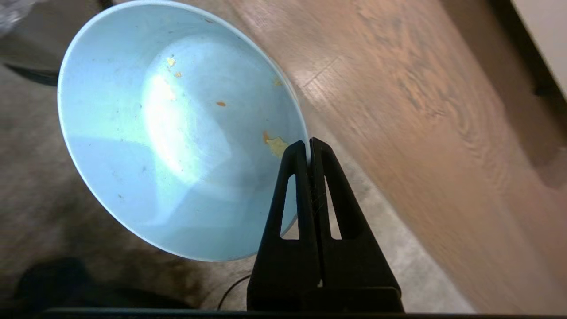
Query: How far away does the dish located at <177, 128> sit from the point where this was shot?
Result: Approx. 16.0 cm
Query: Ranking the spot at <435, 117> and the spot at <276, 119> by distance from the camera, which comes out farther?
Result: The spot at <435, 117>
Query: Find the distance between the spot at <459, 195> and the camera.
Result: Approx. 79.0 cm
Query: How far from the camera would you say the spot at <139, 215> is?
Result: Approx. 14.7 cm
